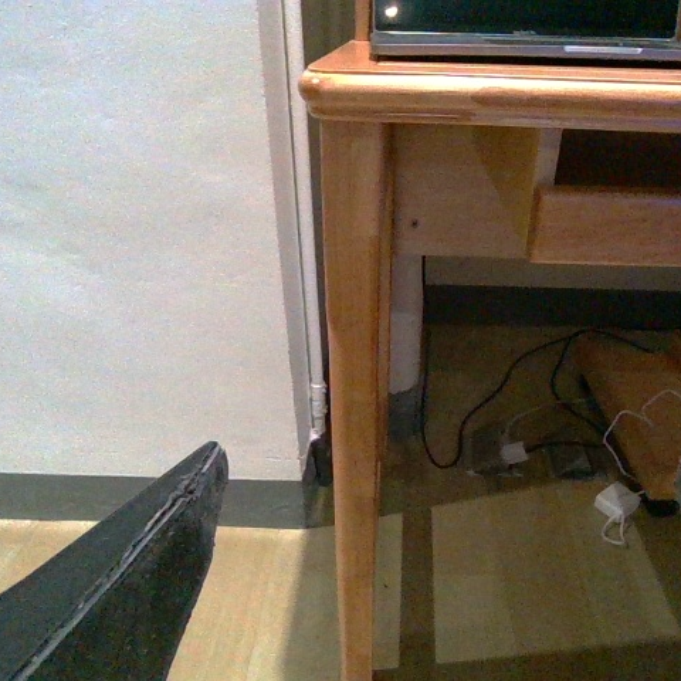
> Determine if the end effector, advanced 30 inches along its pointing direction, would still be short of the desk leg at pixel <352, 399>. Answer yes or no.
No
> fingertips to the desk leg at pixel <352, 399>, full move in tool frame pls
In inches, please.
Left by 1.9 inches, then down by 7.6 inches, then forward by 11.6 inches
